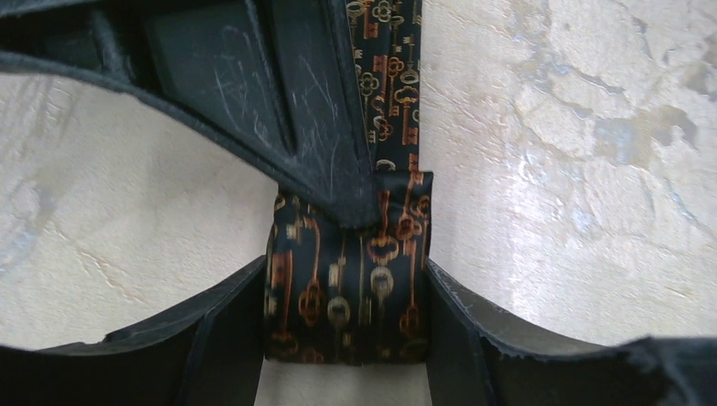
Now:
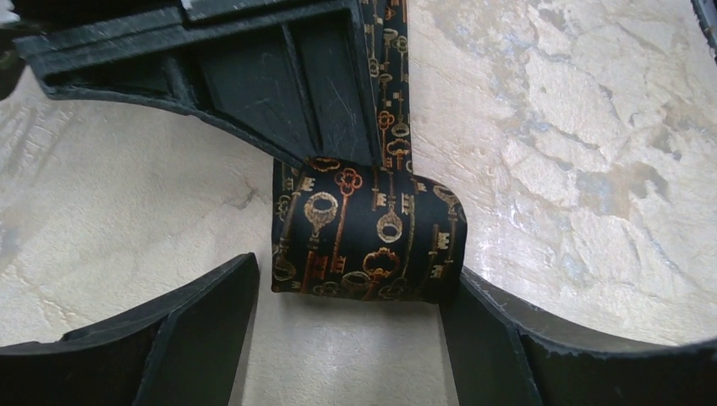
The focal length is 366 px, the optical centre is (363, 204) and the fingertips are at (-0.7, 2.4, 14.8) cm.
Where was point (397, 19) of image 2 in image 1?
out of view
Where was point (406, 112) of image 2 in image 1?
[416, 58]
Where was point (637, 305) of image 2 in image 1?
[646, 257]
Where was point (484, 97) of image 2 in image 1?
[500, 38]
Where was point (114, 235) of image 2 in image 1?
[135, 193]
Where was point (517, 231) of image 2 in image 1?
[526, 183]
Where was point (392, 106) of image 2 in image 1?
[402, 52]
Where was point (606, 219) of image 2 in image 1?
[623, 169]
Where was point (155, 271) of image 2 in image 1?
[175, 226]
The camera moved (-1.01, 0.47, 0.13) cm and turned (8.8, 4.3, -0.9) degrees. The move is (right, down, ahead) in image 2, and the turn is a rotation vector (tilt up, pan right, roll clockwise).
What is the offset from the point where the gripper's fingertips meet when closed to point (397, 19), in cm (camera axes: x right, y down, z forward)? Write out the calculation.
Same point in image 1: out of view, so can't triangulate
Depth ≈ 21.8 cm
Right of the camera = (x − centre x) × depth ÷ focal length = (397 − 363) × 21.8 ÷ 366 = 2.0 cm
Down from the camera = (y − centre y) × depth ÷ focal length = (19 − 204) × 21.8 ÷ 366 = -11.0 cm
Offset = (right, down, depth) − fingertips = (2.0, -11.0, 21.8) − (-0.7, 2.4, 14.8) = (2.7, -13.4, 7.0) cm
Would the fingertips close on that exact spot? no
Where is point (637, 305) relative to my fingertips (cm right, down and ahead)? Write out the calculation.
Same point in image 1: (646, 257)
Lens distortion: small
With the camera's turn undone = (646, 257) rotated by (-8.8, -4.3, 0.9) degrees = (612, 316)
Disparity in x = 612 − 637 = -25 px
Pixels from centre = 612 − 363 = 249 px
Depth = (focal length × move right − pixels from centre × move ahead) ÷ disparity = (366 × (-1.01) − 249 × 0.13) ÷ (-25) = (-369.66 − 32.37) ÷ (-25) = -402.03 ÷ (-25) = 16.1 cm
Right of the camera ≈ 12.3 cm
Down from the camera ≈ 4.5 cm
Offset = (right, down, depth) − fingertips = (12.3, 4.5, 16.1) − (-0.7, 2.4, 14.8) = (13.0, 2.1, 1.3) cm
Would the fingertips close on that exact spot? no
